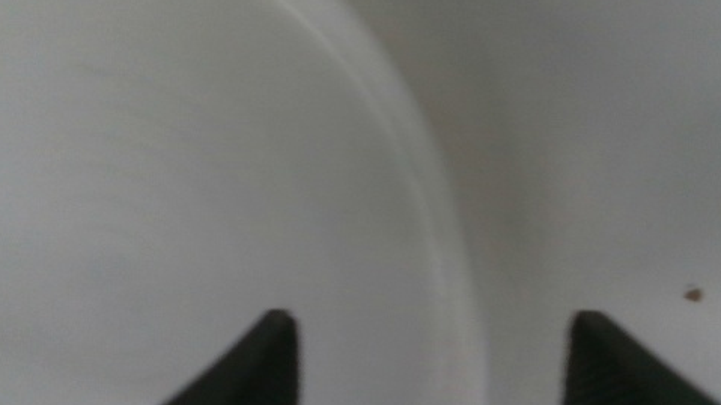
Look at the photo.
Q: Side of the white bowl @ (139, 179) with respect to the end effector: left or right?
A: I'd say left.
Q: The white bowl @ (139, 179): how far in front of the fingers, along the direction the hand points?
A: Estimated 6.7 centimeters.
